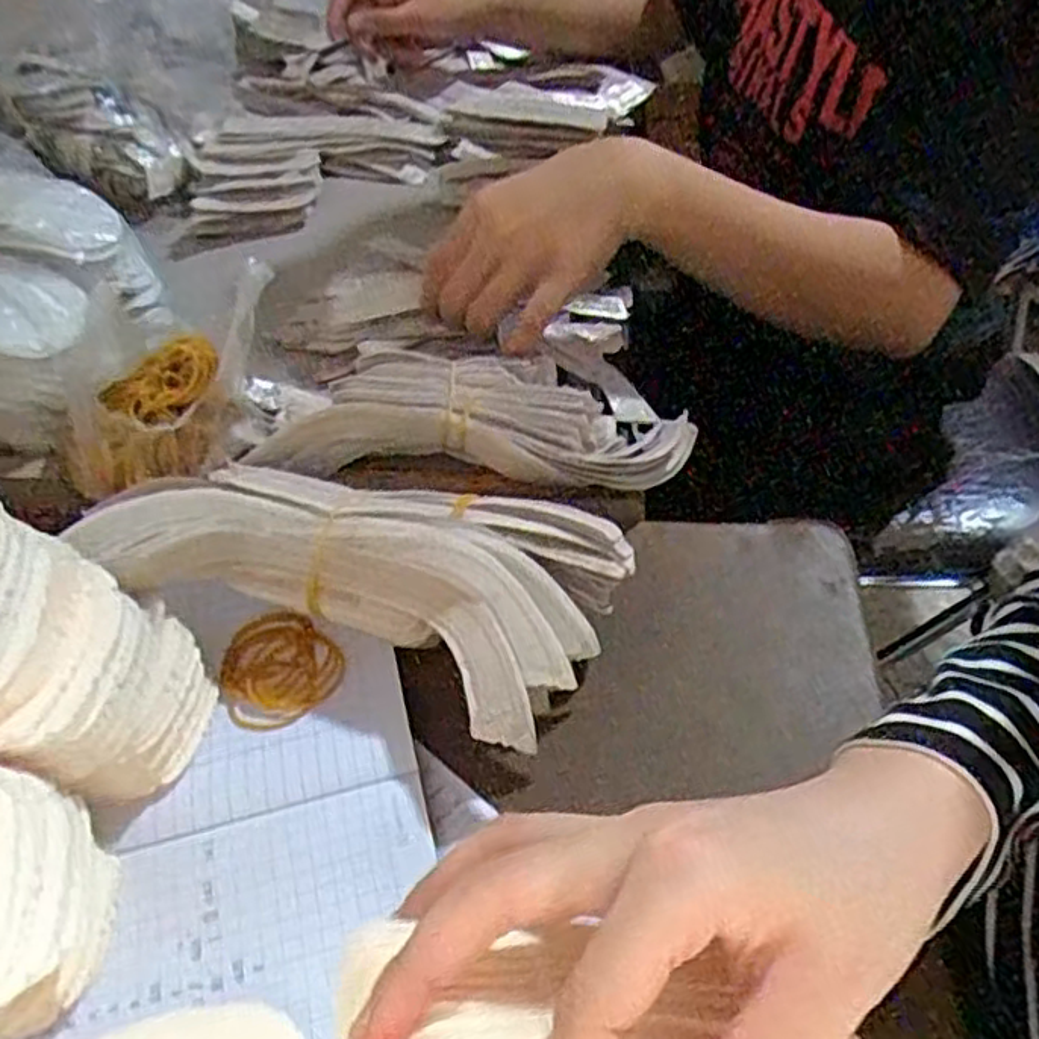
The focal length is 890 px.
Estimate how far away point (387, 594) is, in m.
0.386
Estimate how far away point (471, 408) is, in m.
0.489
